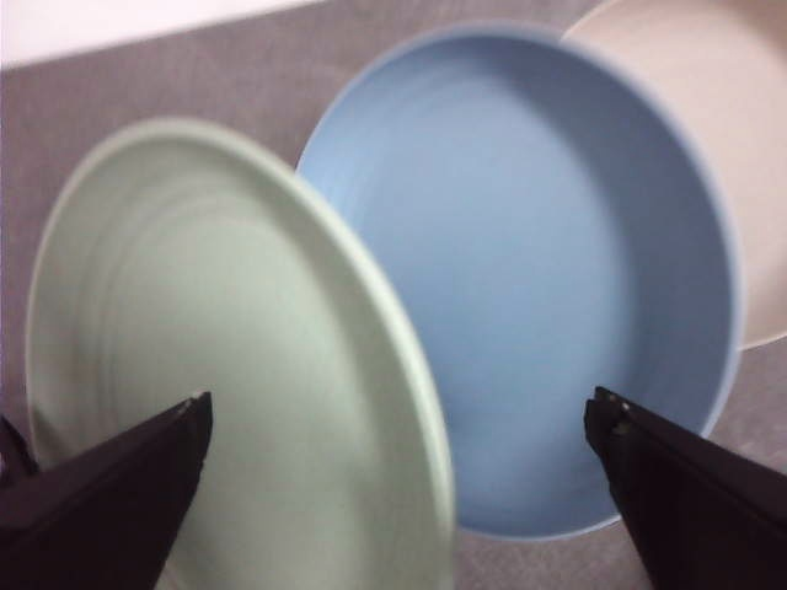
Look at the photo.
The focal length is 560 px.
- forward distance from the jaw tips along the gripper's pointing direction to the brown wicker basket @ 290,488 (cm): not visible
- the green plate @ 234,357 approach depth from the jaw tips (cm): 5.5
